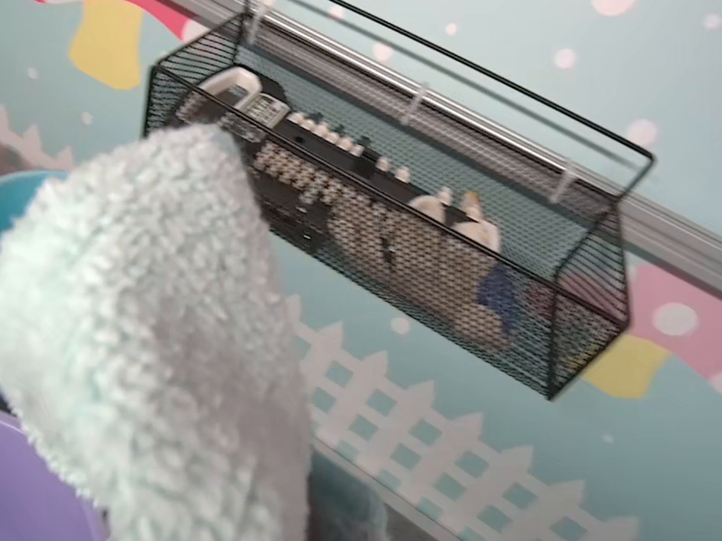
Question: Verify: the spot at pixel (316, 216) has smaller depth from the camera than the spot at pixel (714, 189).
a: Yes
b: No
Answer: a: Yes

Question: Depth to the spot at pixel (82, 46), please.
a: 13.9 in
b: 23.3 in
Answer: b: 23.3 in

Question: the depth at the spot at pixel (318, 307)?
a: 26.5 in
b: 14.9 in
Answer: a: 26.5 in

